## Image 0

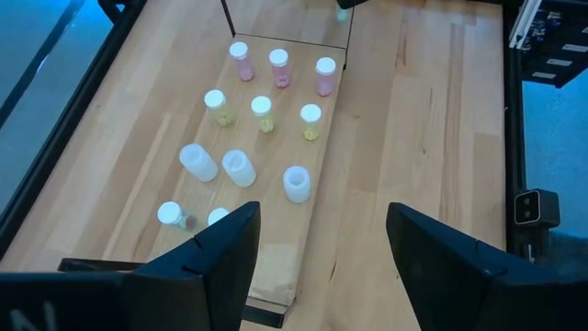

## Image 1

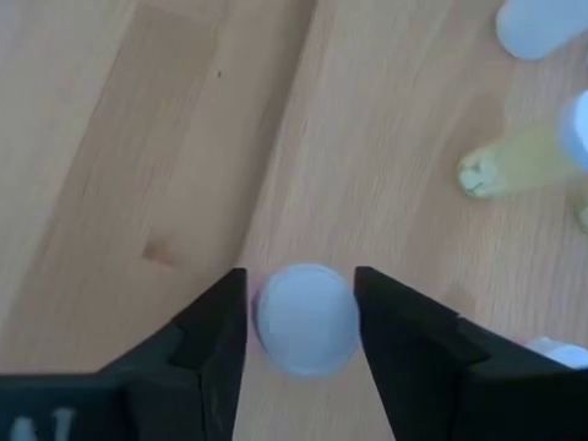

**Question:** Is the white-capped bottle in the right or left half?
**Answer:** right

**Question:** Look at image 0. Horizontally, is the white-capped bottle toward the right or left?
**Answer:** left

